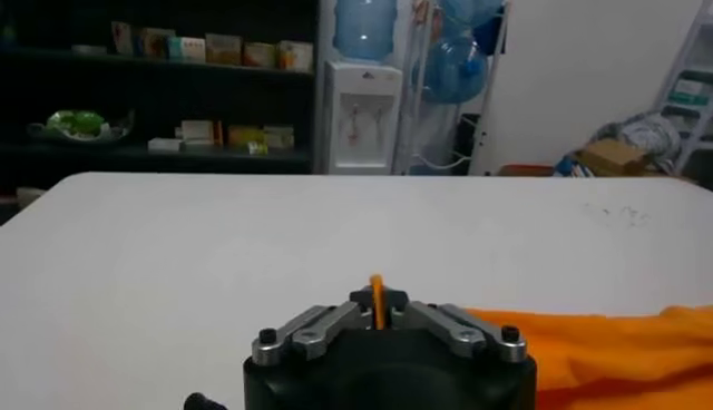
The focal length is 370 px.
(1) Which one is closer up, point (x=299, y=153) or point (x=594, y=68)?
Solution: Of point (x=299, y=153) and point (x=594, y=68), the shallower in depth is point (x=299, y=153).
(2) How distant is point (x=594, y=68) from point (x=527, y=27)?
Solution: The straight-line distance between point (x=527, y=27) and point (x=594, y=68) is 0.50 m.
(3) camera to point (x=244, y=107) distance pls
Solution: From the lens, point (x=244, y=107) is about 1.78 m away.
(4) I'd like the distance from the camera to point (x=159, y=364).
Solution: The range from the camera to point (x=159, y=364) is 0.28 m.
(5) In terms of distance to the camera, which is greater: point (x=509, y=267) or point (x=171, y=38)?
Solution: Of point (x=509, y=267) and point (x=171, y=38), the one sitting further away is point (x=171, y=38).
(6) Tell me the distance between the camera and point (x=527, y=27).
Solution: The range from the camera to point (x=527, y=27) is 1.89 m.
